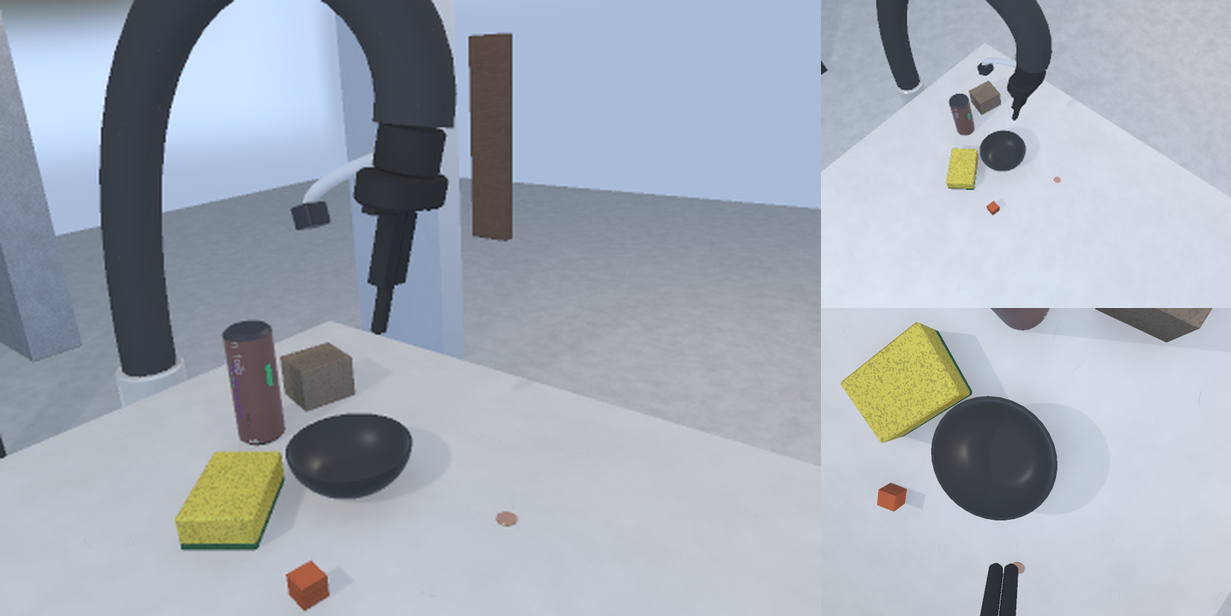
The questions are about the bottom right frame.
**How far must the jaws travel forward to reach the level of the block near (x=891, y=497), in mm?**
The along-axis distance from the fingertips to the block near (x=891, y=497) works out to 141 millimeters.

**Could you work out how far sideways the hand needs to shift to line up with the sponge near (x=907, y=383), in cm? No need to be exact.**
The horizontal offset in the image from the tool tip to the sponge near (x=907, y=383) is 10 centimeters to the left.

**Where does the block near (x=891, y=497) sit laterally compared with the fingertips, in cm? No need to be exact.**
The left-right offset of the block near (x=891, y=497) with respect to the end effector is 16 centimeters to the left.

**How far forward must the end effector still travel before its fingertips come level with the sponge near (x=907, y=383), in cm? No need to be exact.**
The forward distance from the fingertips along the approach axis to the sponge near (x=907, y=383) is 15 centimeters.

